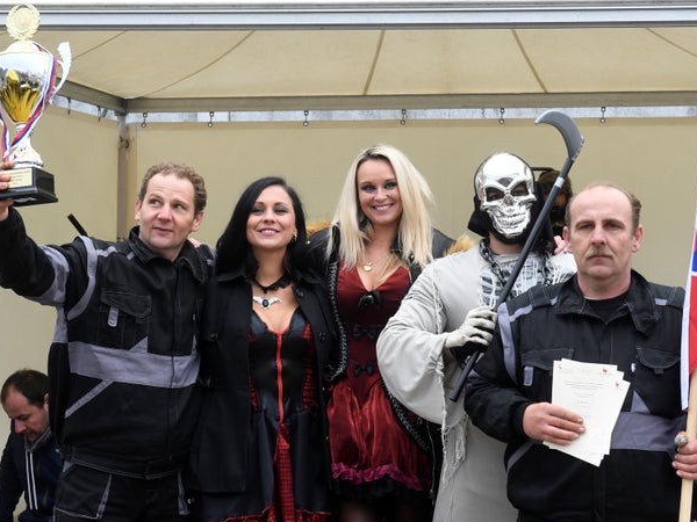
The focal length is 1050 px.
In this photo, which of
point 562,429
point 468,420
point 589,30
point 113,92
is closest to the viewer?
point 562,429

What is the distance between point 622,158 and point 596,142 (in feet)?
0.56

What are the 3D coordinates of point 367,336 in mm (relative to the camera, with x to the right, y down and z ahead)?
(67, 266, 3657)

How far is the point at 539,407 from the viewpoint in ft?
8.82

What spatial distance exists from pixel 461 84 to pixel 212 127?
1.48 metres

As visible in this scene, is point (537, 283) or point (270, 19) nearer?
point (537, 283)

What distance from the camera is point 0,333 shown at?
5303 millimetres

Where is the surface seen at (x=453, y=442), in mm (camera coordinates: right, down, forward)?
(335, 580, 3333)

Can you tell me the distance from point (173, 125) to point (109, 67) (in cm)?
64

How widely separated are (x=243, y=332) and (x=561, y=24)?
177 centimetres

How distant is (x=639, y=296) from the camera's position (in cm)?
276

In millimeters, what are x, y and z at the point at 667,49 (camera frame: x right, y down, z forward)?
(1606, -1068, 5234)

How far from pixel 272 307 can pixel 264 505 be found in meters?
0.65

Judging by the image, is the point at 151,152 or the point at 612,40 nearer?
the point at 612,40

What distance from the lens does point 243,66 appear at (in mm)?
5655

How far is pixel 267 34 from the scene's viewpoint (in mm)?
5234

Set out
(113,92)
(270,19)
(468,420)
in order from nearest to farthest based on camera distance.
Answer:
(468,420)
(270,19)
(113,92)

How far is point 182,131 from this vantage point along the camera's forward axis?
6.16 metres

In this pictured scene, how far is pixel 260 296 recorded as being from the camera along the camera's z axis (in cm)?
358

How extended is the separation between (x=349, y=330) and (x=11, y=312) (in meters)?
2.43

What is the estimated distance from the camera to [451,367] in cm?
329

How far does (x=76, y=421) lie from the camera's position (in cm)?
327

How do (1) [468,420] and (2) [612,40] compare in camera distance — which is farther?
(2) [612,40]
